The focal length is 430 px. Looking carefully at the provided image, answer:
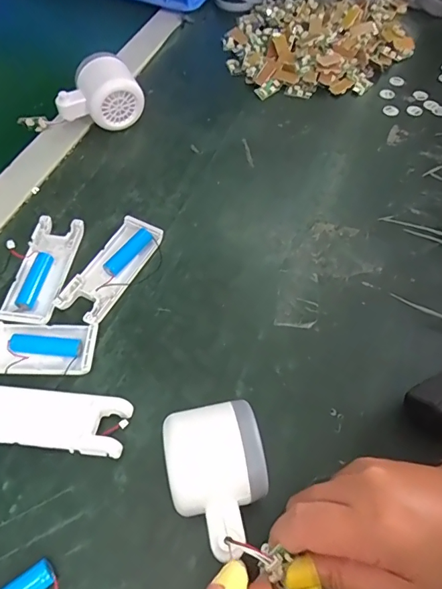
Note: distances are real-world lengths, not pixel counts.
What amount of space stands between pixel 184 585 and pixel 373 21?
2.126 feet

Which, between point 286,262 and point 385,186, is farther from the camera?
point 385,186

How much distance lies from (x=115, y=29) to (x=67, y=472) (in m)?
0.632

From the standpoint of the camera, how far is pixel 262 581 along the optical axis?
226 millimetres

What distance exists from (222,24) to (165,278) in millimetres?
414

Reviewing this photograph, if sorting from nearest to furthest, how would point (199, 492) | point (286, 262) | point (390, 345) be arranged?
1. point (199, 492)
2. point (390, 345)
3. point (286, 262)

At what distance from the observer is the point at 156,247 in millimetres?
381

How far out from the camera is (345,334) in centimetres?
34.6

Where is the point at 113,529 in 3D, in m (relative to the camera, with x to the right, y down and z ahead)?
(-0.067, 0.146, 0.270)

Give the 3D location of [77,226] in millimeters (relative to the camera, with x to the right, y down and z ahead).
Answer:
(-127, -60, 385)

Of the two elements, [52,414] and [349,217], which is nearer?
[52,414]

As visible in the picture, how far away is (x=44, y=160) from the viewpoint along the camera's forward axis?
44.6 cm

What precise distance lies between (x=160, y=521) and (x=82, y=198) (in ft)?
0.957

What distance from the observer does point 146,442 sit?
0.299 meters

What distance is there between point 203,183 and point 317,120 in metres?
0.160

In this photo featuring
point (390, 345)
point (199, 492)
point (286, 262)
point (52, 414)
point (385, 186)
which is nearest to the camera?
point (199, 492)

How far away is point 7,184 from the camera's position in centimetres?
42.5

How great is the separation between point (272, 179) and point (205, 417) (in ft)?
0.875

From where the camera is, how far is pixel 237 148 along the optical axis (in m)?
0.462

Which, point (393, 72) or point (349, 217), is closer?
point (349, 217)

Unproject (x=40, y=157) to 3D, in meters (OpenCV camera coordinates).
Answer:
(-0.186, -0.141, 0.448)

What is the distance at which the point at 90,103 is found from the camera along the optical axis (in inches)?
17.13

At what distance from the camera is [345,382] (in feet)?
1.062
